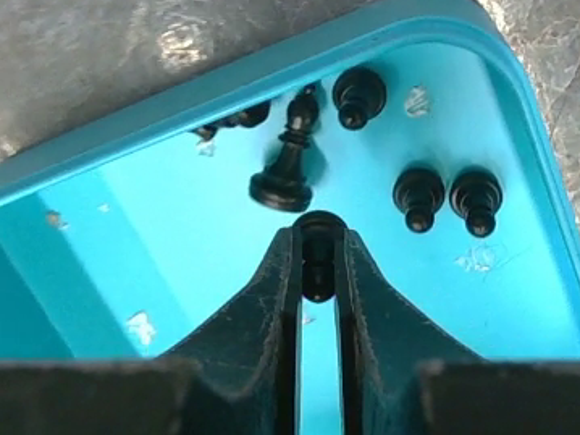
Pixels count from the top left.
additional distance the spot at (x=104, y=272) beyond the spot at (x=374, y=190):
3.2 cm
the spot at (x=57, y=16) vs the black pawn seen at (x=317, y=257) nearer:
The black pawn seen at (x=317, y=257)
